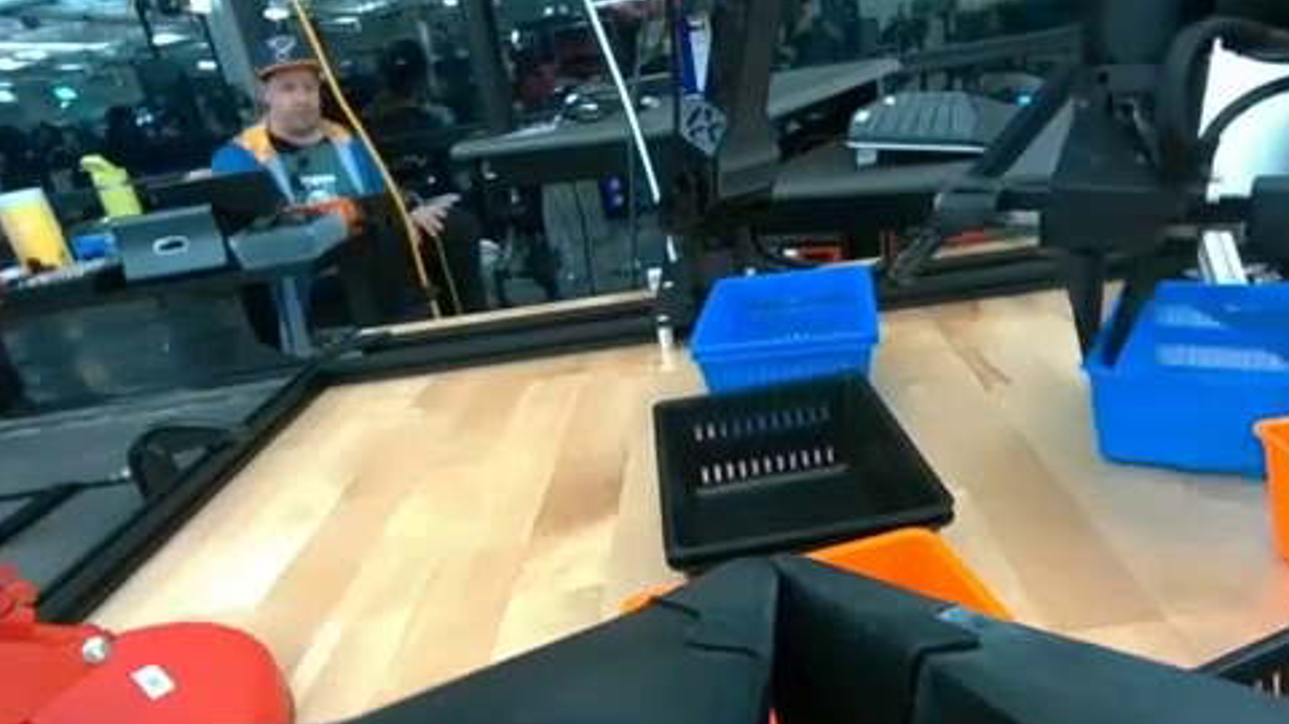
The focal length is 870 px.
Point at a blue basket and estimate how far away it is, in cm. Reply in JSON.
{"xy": [1239, 349], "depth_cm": 47.5}
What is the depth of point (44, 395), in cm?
357.9
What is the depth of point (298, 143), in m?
2.332
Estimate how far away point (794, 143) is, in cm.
124.6
